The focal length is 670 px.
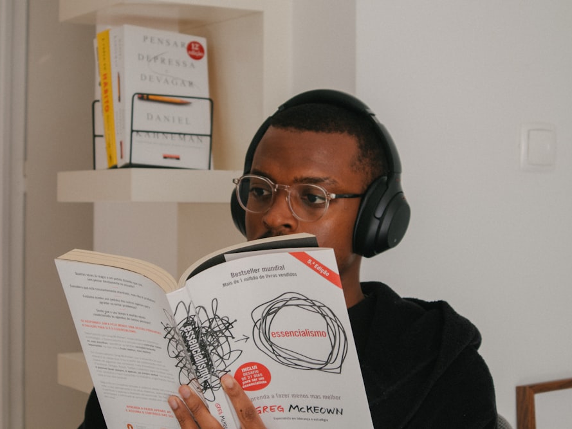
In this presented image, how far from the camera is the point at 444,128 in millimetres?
1308

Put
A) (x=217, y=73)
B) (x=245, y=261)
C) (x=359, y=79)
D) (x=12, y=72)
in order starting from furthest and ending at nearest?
1. (x=12, y=72)
2. (x=217, y=73)
3. (x=359, y=79)
4. (x=245, y=261)

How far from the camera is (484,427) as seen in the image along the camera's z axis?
97cm

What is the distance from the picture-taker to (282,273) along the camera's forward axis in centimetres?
74

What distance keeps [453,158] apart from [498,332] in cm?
38

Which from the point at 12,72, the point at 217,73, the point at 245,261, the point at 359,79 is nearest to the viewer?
the point at 245,261

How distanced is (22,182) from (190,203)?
2.54 ft

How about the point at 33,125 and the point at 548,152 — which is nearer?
the point at 548,152

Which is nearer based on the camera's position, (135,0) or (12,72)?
(135,0)

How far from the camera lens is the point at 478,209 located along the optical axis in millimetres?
1347

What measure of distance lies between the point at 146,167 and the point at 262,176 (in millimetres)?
372

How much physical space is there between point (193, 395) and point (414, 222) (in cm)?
64

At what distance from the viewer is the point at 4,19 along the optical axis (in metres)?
1.99

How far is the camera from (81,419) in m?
2.13

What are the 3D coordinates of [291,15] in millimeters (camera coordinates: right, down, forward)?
(11, -409, 1371)

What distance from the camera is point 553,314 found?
145 centimetres

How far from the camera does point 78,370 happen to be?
4.90ft

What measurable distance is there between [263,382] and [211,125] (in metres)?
0.74

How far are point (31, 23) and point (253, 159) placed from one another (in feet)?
4.30

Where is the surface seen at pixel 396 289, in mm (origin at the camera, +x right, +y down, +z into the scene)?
(214, 145, 1290)

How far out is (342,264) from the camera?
3.44 feet

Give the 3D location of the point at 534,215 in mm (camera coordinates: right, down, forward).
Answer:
(524, 3, 1412)

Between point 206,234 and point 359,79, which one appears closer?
point 359,79
